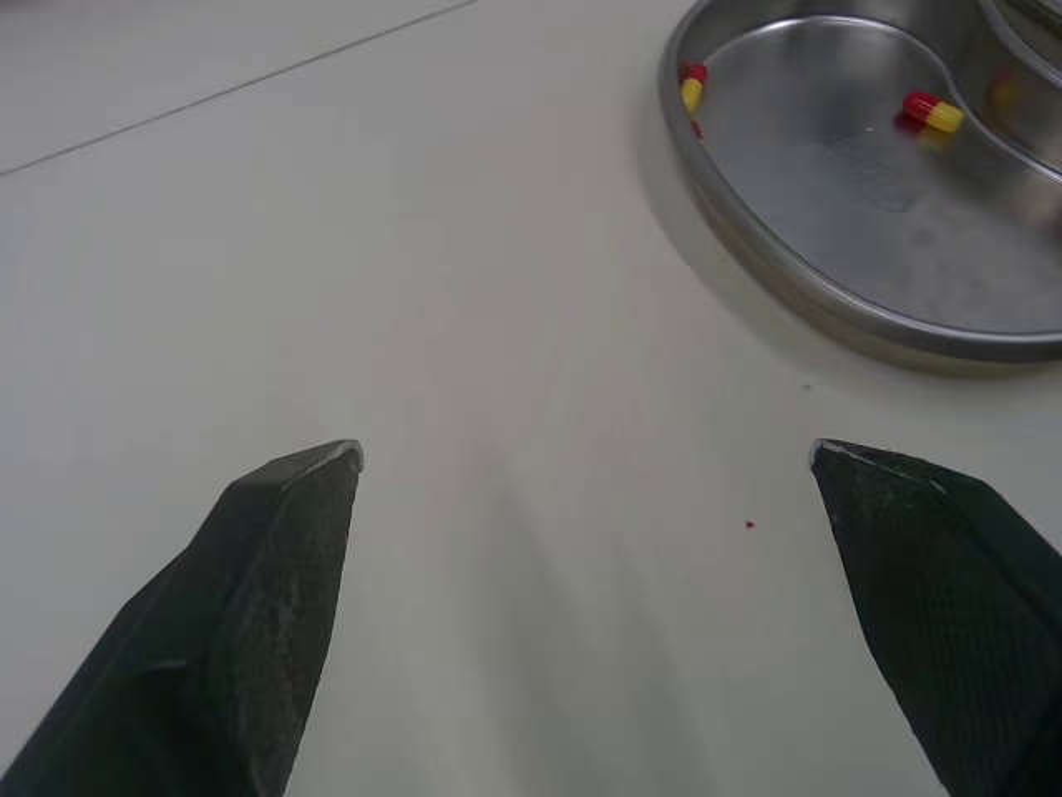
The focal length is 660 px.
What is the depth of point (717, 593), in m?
0.143
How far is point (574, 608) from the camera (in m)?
0.146
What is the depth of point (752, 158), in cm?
20.1
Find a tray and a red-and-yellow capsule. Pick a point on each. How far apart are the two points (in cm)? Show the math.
Tray: at (916, 241), depth ≈ 18.2 cm
Red-and-yellow capsule: at (923, 107), depth ≈ 20.4 cm
Difference in the image plane ≈ 5.0 cm
Depth difference = 20.4 − 18.2 = 2.2 cm
Distance = √(difference in the image plane² + depth difference²) = √(5.0² + 2.2²) = 5.5 cm
